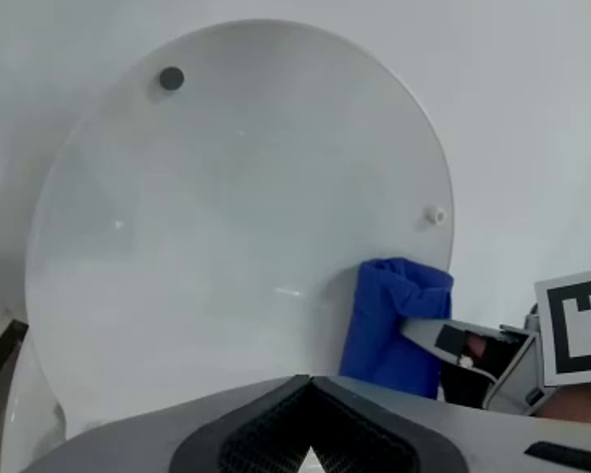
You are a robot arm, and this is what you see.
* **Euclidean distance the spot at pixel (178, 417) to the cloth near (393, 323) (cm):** 19.4
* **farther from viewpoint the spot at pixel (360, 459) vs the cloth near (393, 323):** cloth near (393, 323)
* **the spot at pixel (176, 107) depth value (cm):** 15.1
